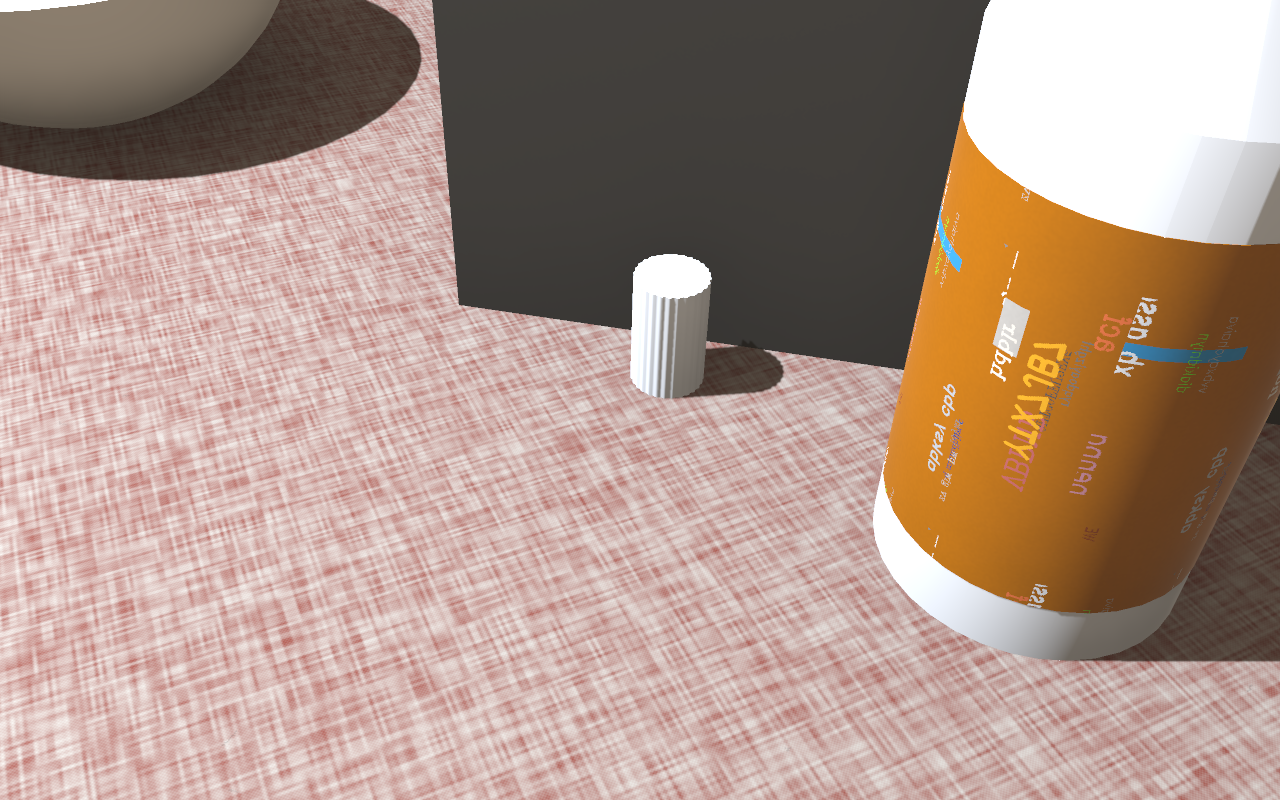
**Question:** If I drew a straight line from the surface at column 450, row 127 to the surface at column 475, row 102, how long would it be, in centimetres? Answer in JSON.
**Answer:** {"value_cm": 1.0}

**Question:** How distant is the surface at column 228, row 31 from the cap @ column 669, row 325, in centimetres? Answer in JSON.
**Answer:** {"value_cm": 19.0}

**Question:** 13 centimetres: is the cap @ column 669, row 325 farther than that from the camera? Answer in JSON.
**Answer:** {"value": true}

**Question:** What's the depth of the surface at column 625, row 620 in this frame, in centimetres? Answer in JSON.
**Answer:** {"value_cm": 24.4}

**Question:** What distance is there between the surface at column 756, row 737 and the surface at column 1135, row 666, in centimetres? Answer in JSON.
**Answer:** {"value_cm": 8.0}

